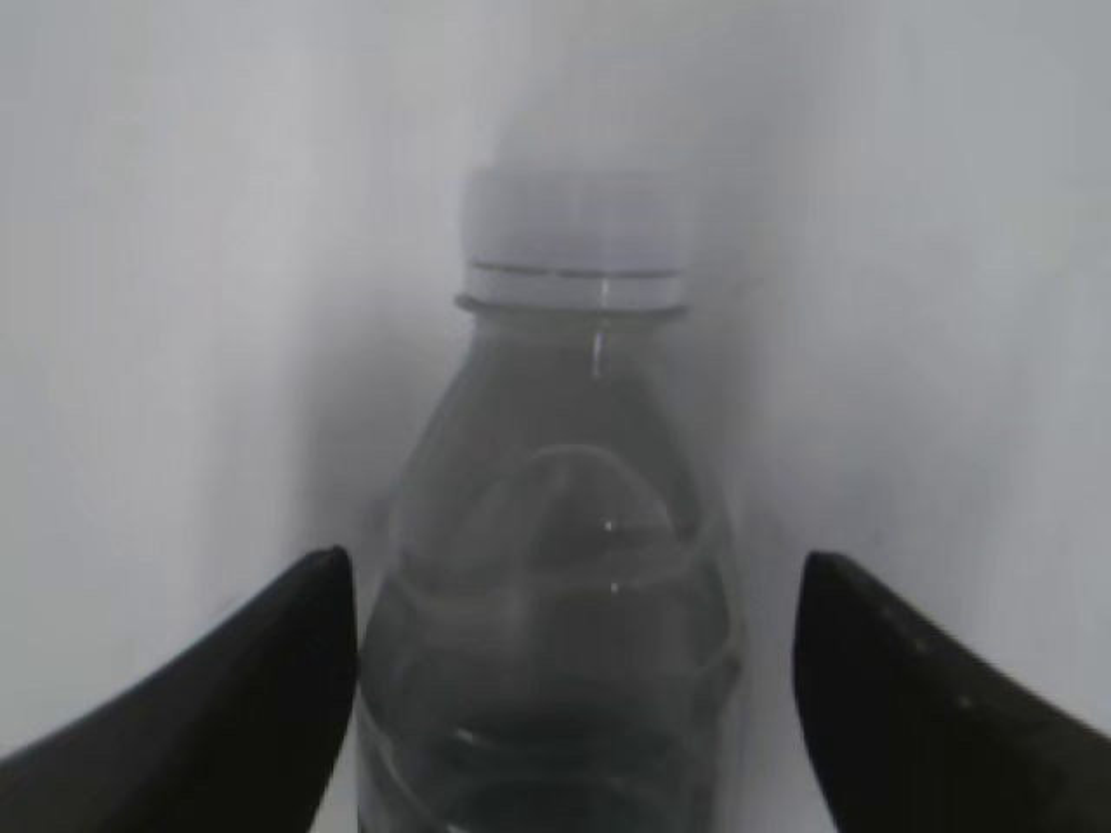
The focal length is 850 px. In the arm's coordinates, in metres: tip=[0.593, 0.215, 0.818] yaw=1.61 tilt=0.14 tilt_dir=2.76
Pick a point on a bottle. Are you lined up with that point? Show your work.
Bottle: at (549, 677)
Going straight down, the gripper lands at: (561, 537)
Error right in the image ≈ -0.003 m
Error up in the image ≈ -0.024 m
Image right, in the arm's axes = (cos(yaw), sin(yaw)) = (cos(1.61), sin(1.61)) = (-0.039, 0.999)
Image up, in the arm's axes = (-sin(yaw), cos(yaw)) = (-0.999, -0.039)
Move = error right × image right + error up × image up = -0.003 × (-0.039, 0.999) + (-0.024) × (-0.999, -0.039) = (0.024, -0.002) m
Target = tip + move = (0.593, 0.215) + (0.024, -0.002) = (0.617, 0.213) m
Length of the move = √(0.024² + (-0.002)²) = 0.024 m
Lined up (within 0.02 m)? 0.024 ≥ 0.02, so no
